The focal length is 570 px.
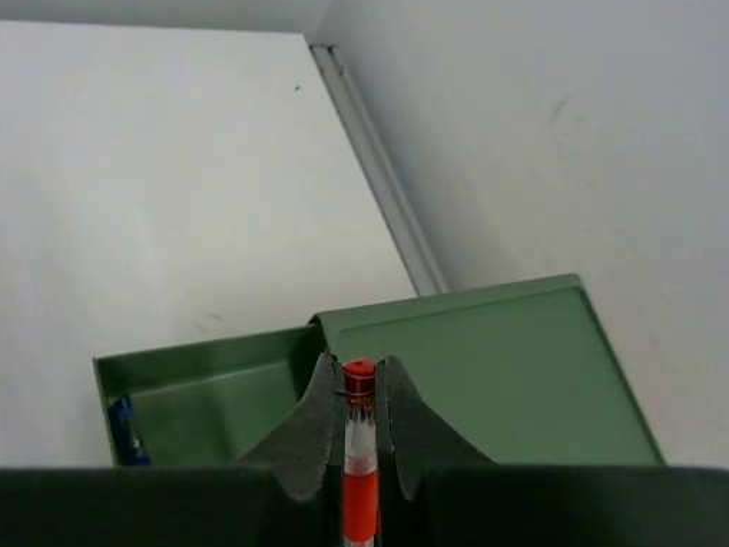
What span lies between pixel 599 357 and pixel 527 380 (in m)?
0.066

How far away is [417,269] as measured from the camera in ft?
2.094

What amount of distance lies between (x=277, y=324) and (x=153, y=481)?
1.640 feet

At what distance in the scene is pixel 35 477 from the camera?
3.4 centimetres

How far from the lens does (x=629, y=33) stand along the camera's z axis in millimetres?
451

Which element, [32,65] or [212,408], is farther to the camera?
[32,65]

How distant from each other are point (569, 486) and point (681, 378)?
493mm

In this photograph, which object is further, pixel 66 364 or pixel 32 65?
pixel 32 65

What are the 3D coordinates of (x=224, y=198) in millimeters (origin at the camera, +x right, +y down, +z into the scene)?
(-140, -75, 568)

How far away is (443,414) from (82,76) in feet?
1.635

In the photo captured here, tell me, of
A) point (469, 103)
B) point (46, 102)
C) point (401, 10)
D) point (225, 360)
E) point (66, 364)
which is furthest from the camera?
point (401, 10)

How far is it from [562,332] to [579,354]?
1.7 cm

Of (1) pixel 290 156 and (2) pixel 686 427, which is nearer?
(2) pixel 686 427

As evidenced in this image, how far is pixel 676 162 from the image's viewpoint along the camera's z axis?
17.07 inches

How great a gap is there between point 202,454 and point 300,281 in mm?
267

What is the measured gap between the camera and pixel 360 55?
2.491ft

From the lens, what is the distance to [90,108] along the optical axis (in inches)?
21.81

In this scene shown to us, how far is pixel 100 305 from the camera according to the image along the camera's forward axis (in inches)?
18.57

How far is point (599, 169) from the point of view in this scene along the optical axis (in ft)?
1.610

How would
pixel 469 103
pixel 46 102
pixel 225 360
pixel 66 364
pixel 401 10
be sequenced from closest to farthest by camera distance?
pixel 225 360, pixel 66 364, pixel 46 102, pixel 469 103, pixel 401 10

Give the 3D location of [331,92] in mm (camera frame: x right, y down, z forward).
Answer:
(-42, -231, 725)

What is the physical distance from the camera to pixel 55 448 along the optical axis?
1.348 ft

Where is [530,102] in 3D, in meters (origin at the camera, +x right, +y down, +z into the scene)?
(0.160, -0.164, 0.542)
